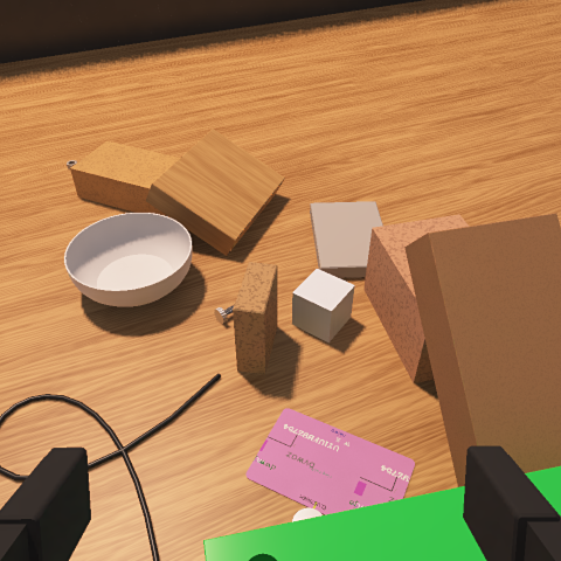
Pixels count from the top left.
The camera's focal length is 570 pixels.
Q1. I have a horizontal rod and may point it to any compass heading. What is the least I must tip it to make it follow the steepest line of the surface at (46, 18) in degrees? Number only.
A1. 90

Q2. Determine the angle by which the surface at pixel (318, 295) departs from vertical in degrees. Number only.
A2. 90

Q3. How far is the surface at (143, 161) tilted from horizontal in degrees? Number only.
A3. 0

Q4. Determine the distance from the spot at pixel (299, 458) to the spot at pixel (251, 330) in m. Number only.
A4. 0.082

